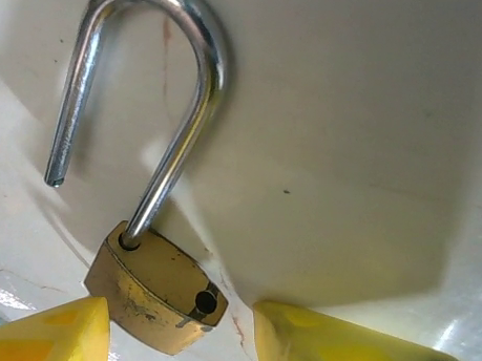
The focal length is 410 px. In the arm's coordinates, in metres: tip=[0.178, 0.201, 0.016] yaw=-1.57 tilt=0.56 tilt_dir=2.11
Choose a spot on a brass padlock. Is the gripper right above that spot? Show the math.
Brass padlock: at (164, 300)
Spot straight below the gripper: (187, 317)
Error right in the picture ≈ -0.003 m
Error up in the picture ≈ 0.014 m
Picture right, in the arm's axes = (cos(yaw), sin(yaw)) = (cos(-1.57), sin(-1.57)) = (0.001, -1.000)
Picture up, in the arm's axes = (-sin(yaw), cos(yaw)) = (1.000, 0.001)
Move = error right · picture right + error up · picture up = -0.003 · (0.001, -1.000) + 0.014 · (1.000, 0.001) = (0.014, 0.003) m
Target = tip + move = (0.178, 0.201) + (0.014, 0.003) = (0.192, 0.204) m
Distance to move = √(0.014² + 0.003²) = 0.014 m
Lined up (within 0.02 m)? 0.014 < 0.02, so yes
